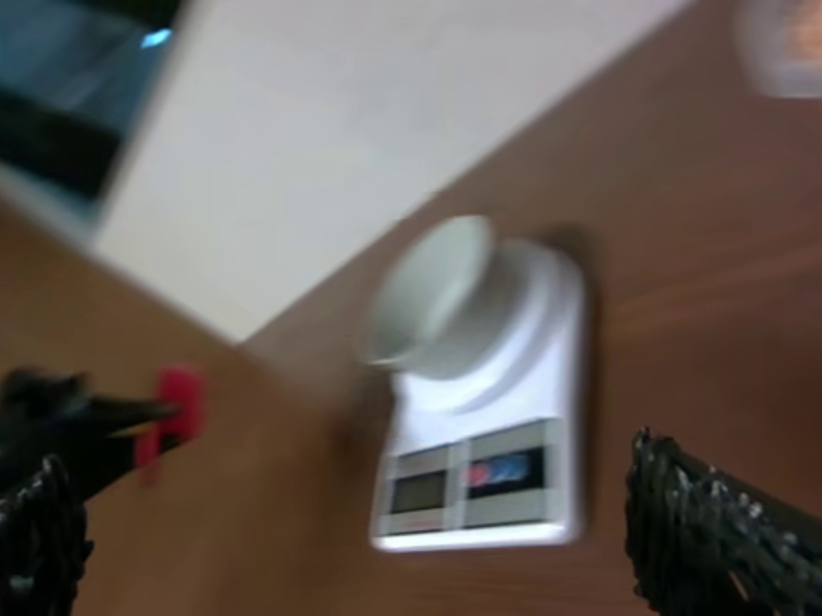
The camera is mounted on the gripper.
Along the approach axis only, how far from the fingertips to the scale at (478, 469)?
Approx. 18.7 cm.
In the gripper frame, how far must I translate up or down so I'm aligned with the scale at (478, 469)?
Go 15.4 cm down.
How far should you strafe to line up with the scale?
8.1 cm to the right or so.
